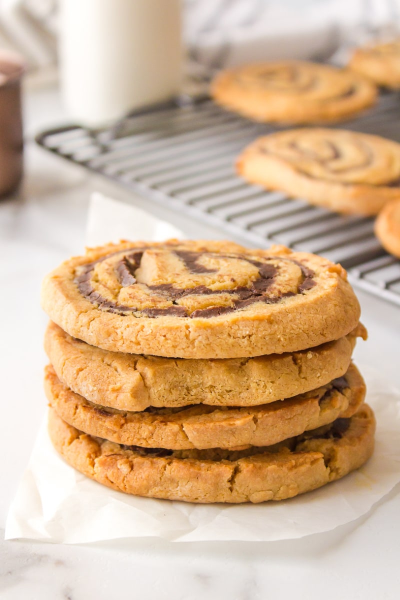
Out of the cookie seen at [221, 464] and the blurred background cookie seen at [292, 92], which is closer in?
cookie
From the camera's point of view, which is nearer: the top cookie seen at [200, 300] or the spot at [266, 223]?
top cookie seen at [200, 300]
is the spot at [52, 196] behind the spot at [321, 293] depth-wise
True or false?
true
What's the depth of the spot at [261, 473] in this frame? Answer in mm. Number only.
326
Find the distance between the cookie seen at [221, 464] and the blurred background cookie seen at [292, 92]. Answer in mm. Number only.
356
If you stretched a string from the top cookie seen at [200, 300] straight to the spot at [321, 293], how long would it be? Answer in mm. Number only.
34
